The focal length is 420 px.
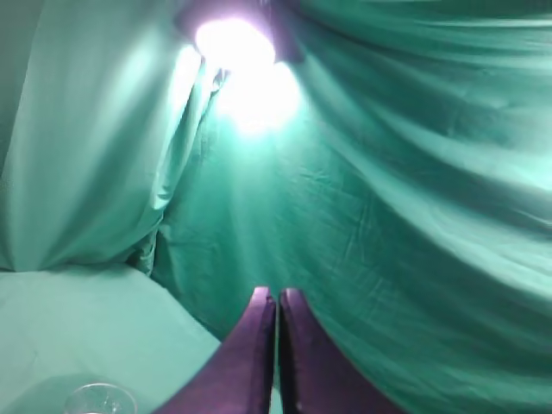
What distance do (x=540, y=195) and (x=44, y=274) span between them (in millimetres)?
937

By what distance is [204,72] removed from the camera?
3.317 feet

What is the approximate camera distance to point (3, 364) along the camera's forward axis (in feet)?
2.085

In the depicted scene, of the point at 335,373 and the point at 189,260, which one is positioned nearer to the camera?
the point at 335,373

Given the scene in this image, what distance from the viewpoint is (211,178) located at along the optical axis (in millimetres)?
1032

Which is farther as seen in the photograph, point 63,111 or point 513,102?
point 63,111

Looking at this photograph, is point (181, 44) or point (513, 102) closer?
point (513, 102)

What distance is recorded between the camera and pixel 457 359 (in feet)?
2.213

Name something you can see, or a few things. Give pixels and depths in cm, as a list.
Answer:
- bright lamp (235, 44): 91.2 cm

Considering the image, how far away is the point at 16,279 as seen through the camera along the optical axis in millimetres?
854

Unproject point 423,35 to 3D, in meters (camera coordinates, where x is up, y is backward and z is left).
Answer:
(0.242, -0.662, -0.225)

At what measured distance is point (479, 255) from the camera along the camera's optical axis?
25.83 inches

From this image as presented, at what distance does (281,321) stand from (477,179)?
0.632 m

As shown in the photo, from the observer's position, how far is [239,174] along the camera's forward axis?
98.3 centimetres

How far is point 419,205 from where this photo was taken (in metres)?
0.719

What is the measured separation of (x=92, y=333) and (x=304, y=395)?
2.725 feet

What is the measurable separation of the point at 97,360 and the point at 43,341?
94mm

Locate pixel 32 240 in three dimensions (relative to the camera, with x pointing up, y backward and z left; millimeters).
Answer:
(-99, -872, 502)
